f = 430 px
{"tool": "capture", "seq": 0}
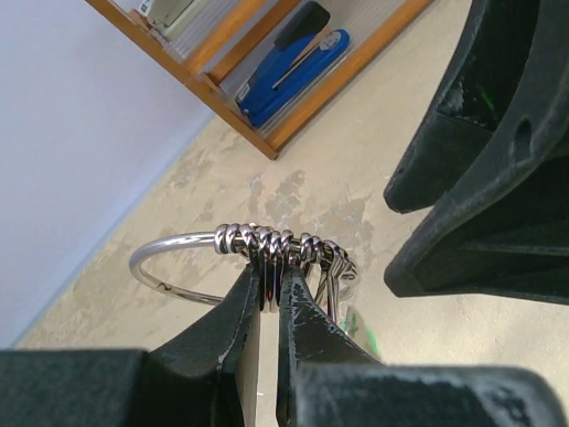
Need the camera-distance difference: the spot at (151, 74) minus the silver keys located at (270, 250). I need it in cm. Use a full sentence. Behind the silver keys located at (270, 250), at a greater camera distance, sits the spot at (151, 74), by 42.3 centimeters.
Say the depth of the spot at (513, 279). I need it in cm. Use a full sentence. Along the camera's viewing axis, the spot at (513, 279) is 12.5 centimeters out.
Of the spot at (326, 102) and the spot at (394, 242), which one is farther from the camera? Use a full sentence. Of the spot at (394, 242) and the spot at (326, 102), the one with the larger depth is the spot at (326, 102).
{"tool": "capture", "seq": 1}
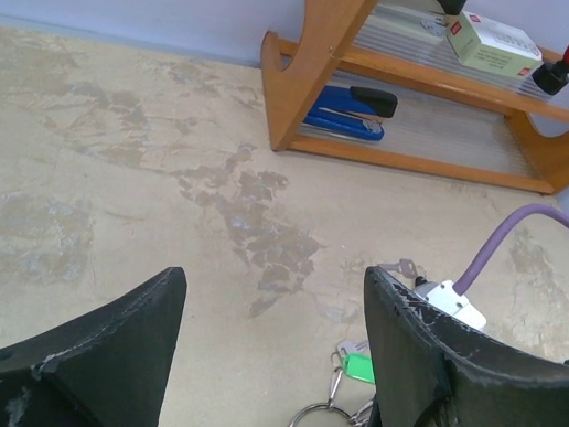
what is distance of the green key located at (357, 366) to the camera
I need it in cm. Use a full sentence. The camera is separated from the green key located at (357, 366) by 41.1 centimeters.
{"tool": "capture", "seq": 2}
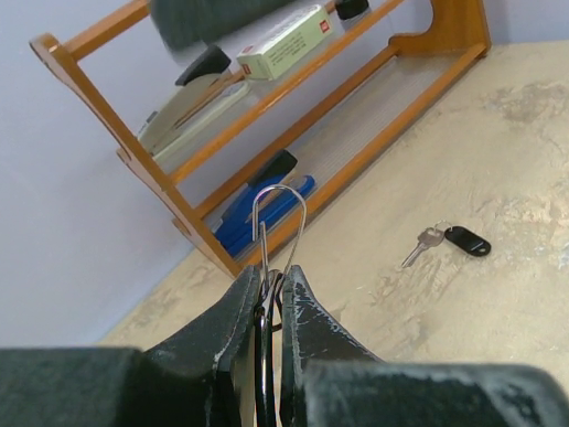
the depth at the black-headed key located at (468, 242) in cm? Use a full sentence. The depth of the black-headed key located at (468, 242) is 38.7 centimeters.
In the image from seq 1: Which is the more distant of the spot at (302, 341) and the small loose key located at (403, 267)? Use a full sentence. When the spot at (302, 341) and the small loose key located at (403, 267) are compared by camera distance, the farther is the small loose key located at (403, 267).
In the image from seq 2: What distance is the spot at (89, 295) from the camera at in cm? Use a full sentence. The image puts the spot at (89, 295) at a depth of 57.0 centimeters.
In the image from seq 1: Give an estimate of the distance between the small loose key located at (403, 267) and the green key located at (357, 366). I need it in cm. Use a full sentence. The small loose key located at (403, 267) and the green key located at (357, 366) are 14.1 centimeters apart.
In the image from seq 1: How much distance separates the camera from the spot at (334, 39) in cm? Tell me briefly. The spot at (334, 39) is at a depth of 38.6 centimeters.
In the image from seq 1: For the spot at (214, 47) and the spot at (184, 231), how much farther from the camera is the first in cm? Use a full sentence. The camera's distance to the spot at (214, 47) is greater than its distance to the spot at (184, 231) by 16.0 centimeters.
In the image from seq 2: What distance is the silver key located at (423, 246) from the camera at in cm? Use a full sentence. The silver key located at (423, 246) appears at a camera distance of 41.5 centimeters.
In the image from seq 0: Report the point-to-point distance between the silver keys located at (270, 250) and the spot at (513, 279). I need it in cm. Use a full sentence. From the silver keys located at (270, 250) to the spot at (513, 279) it is 7.3 centimeters.
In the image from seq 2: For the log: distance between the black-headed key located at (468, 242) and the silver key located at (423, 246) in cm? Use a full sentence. The estimated distance from the silver key located at (423, 246) to the black-headed key located at (468, 242) is 4.3 centimeters.
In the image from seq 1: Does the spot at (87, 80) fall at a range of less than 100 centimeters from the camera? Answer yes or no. Yes
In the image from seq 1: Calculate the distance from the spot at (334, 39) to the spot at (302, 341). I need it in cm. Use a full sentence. The straight-line distance between the spot at (334, 39) and the spot at (302, 341) is 28.2 centimeters.
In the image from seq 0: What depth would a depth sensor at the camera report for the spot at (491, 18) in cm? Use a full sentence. The image puts the spot at (491, 18) at a depth of 11.4 centimeters.
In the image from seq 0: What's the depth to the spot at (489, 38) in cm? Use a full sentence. The distance between the lens and the spot at (489, 38) is 11.8 centimeters.
